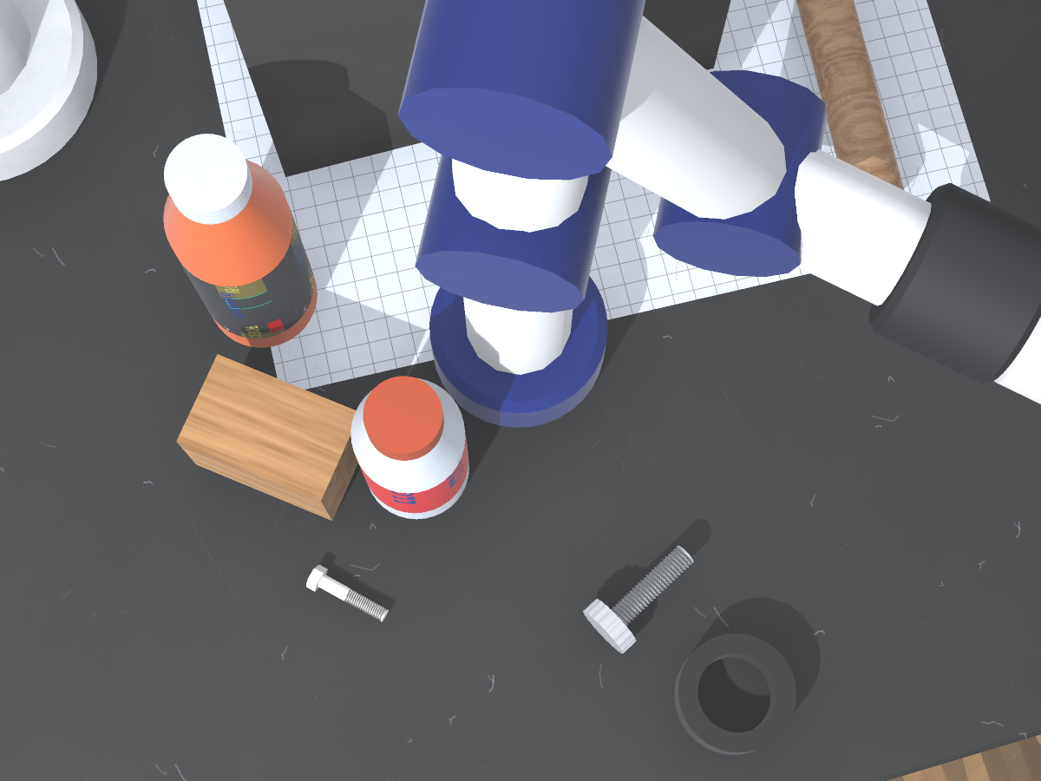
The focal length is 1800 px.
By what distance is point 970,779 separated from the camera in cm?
139.9

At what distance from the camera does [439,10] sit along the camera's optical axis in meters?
0.459

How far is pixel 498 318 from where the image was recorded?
0.670 m

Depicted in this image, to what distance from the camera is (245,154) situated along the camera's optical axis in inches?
31.73

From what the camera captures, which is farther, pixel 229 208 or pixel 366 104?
pixel 366 104

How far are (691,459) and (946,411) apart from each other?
113 mm

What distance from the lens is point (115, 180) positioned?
80.3cm

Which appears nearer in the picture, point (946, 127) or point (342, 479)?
point (342, 479)

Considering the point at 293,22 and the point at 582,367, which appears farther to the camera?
the point at 582,367

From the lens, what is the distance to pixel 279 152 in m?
0.775

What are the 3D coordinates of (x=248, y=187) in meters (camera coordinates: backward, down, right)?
(-0.650, -0.073, -0.098)

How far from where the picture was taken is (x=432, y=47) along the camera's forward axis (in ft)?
1.494

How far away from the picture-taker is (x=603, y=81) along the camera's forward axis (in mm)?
455

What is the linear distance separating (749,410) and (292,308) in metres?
0.201

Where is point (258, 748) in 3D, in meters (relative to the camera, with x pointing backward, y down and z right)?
(-0.743, 0.148, -0.108)

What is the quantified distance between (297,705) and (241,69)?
0.941 ft

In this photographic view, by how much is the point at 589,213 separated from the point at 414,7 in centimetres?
14.2

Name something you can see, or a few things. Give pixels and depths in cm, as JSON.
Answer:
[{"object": "block", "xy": [271, 436], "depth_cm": 72.7}, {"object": "bolt", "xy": [635, 600], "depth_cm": 74.2}]
